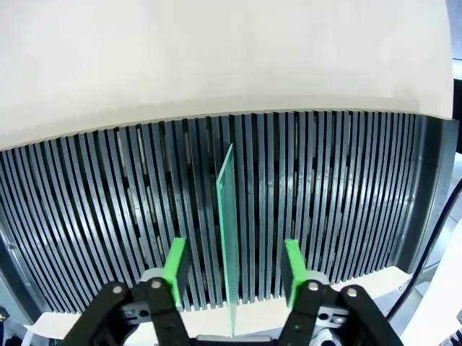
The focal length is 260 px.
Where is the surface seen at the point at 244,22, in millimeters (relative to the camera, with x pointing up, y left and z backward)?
(118, -10, -168)

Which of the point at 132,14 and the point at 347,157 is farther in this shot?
the point at 347,157

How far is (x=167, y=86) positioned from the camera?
17.7 centimetres

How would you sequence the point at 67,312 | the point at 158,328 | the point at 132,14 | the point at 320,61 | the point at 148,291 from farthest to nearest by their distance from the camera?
the point at 67,312, the point at 320,61, the point at 132,14, the point at 148,291, the point at 158,328

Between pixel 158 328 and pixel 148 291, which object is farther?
pixel 148 291

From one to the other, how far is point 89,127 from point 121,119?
0.028m

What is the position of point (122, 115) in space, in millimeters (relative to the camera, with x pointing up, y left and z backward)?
(48, 82, -178)

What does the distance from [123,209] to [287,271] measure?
12.8 cm

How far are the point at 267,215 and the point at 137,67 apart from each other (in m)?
0.152

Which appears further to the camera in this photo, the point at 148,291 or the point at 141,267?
the point at 141,267

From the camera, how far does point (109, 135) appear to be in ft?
0.524

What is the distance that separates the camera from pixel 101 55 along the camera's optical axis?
0.159 metres

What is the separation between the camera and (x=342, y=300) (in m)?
0.092

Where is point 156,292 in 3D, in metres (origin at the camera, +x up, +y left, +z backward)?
(-0.046, 0.030, -0.095)

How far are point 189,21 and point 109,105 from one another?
8.7cm

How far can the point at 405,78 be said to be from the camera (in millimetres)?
202

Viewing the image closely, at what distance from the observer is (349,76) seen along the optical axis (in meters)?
0.195

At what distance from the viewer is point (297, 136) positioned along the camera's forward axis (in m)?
0.186

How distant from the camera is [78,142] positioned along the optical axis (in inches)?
6.35

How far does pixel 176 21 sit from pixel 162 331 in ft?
0.619

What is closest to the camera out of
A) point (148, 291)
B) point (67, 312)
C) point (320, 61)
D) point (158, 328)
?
point (158, 328)

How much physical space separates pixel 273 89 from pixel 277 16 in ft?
0.199

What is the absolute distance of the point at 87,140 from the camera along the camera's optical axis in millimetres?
161
